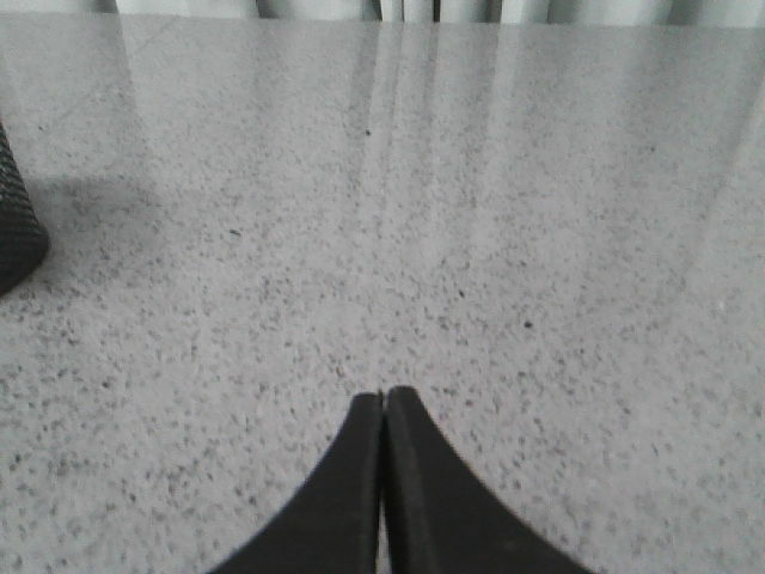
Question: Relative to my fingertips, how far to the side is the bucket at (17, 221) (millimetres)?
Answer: 137 mm left

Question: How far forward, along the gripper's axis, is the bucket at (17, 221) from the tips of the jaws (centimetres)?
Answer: About 11.6 cm

